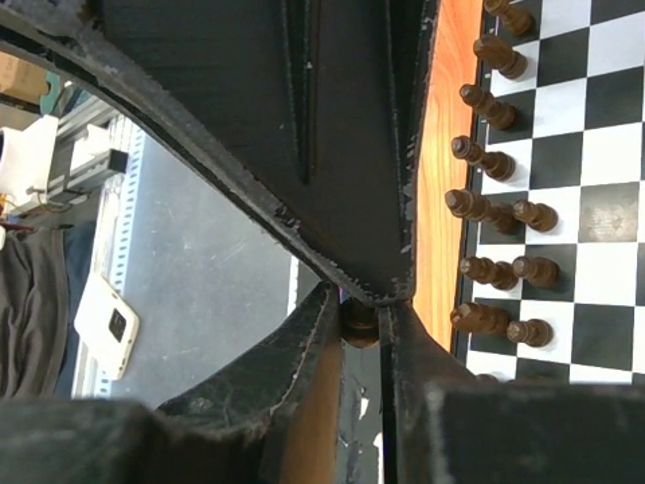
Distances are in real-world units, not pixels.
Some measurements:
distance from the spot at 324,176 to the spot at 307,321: 2.9 cm.
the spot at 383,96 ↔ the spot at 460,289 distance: 25.0 cm.
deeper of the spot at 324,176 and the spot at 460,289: The spot at 460,289.
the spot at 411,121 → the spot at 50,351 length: 109.2 cm.
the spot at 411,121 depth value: 11.6 cm.
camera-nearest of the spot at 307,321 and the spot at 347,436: The spot at 307,321.
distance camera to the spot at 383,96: 11.6 cm.
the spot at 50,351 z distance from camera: 106.7 cm.
